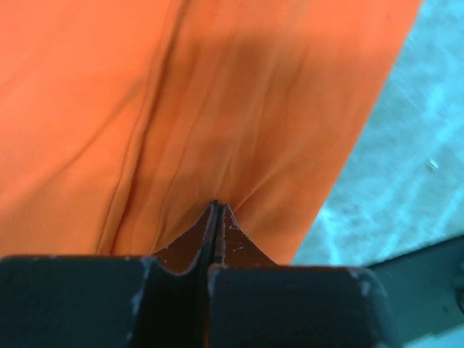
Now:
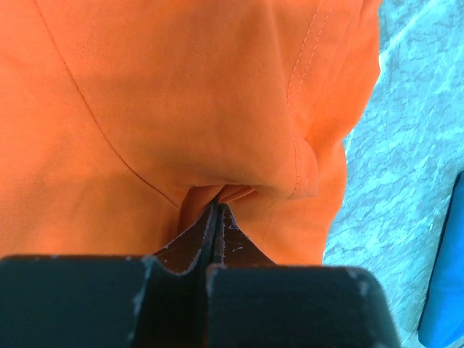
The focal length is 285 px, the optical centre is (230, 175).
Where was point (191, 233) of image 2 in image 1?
on the gripper
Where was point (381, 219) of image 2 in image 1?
out of view
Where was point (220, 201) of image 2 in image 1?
moved
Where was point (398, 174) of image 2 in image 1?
out of view
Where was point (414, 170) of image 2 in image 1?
out of view
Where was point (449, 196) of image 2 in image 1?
out of view
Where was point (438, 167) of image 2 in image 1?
out of view
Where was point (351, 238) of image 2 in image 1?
out of view
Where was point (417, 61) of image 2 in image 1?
out of view
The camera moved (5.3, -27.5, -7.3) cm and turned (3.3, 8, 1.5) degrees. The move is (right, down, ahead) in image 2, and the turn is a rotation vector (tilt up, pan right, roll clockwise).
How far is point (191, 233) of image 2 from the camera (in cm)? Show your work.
Same point in image 1: it moves with the camera, so can't triangulate
Depth by eye ≈ 10.0 cm
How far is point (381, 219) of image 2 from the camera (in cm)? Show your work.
Same point in image 1: out of view, so can't triangulate
Depth by eye ≈ 23.1 cm
